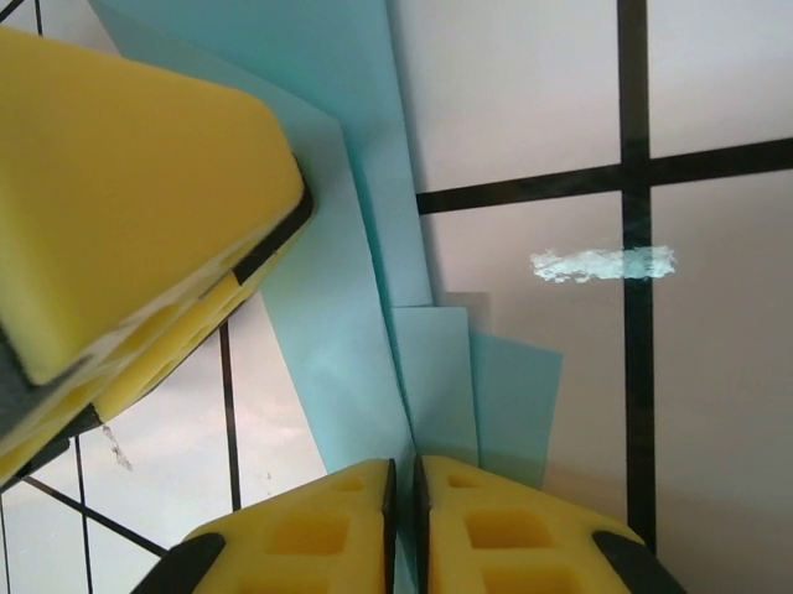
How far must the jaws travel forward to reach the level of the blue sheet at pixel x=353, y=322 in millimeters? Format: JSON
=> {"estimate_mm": 23}
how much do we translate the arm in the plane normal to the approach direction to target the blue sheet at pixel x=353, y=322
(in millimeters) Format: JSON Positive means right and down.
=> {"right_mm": -11, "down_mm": -22}
